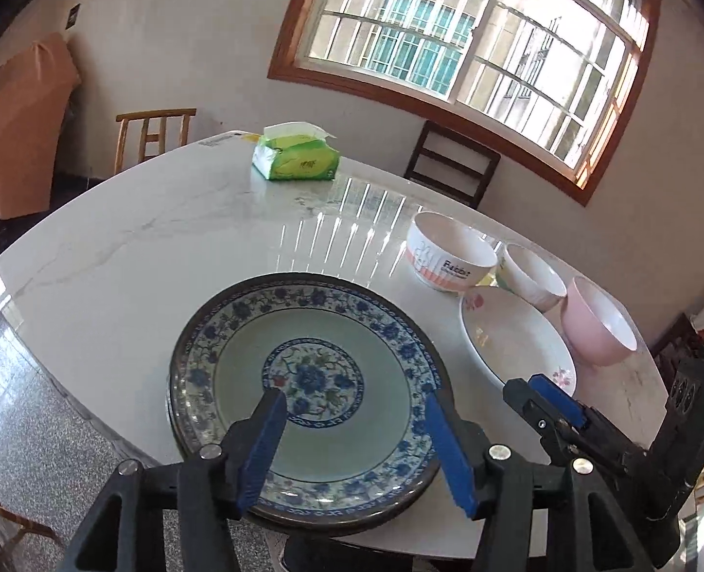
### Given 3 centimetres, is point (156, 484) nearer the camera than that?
No

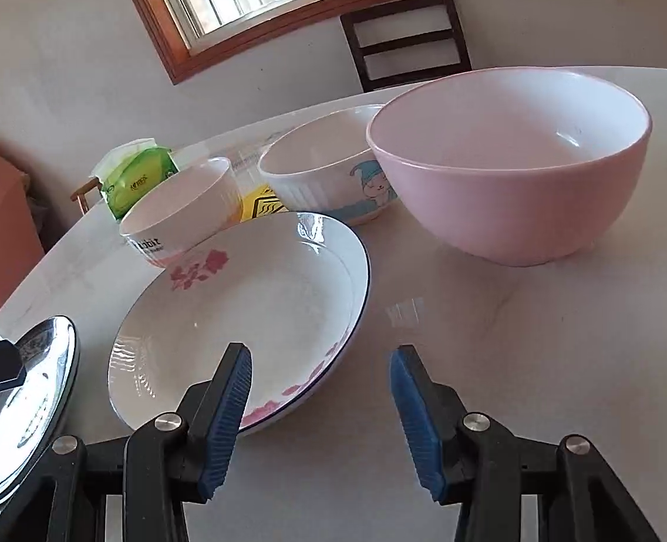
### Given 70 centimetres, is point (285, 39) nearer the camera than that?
No

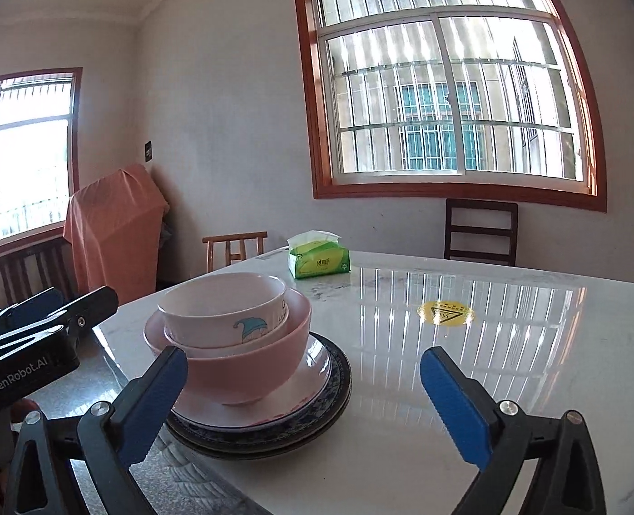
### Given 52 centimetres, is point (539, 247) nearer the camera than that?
No

